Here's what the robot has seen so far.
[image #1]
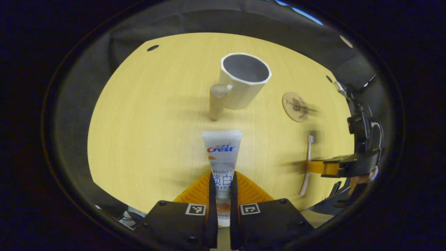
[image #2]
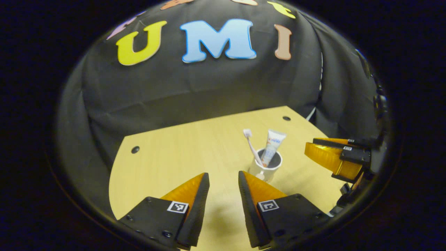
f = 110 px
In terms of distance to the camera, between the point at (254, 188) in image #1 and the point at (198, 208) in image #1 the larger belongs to the point at (254, 188) in image #1.
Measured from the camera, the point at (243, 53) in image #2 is 50cm away.
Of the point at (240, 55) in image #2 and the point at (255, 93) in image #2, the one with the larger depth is the point at (255, 93) in image #2.
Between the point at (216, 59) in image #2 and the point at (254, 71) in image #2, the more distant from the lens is the point at (254, 71) in image #2.
